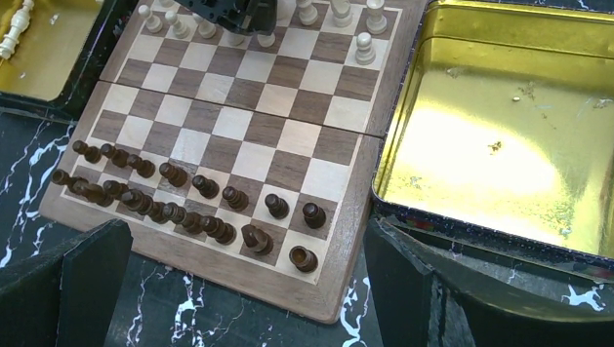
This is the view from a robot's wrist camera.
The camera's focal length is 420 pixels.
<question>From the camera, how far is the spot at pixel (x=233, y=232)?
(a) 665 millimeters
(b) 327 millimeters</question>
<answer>b</answer>
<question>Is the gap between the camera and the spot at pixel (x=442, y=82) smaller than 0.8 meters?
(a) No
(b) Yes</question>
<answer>b</answer>
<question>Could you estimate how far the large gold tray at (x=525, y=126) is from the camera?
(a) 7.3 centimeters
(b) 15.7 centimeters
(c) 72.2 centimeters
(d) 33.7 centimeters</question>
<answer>d</answer>
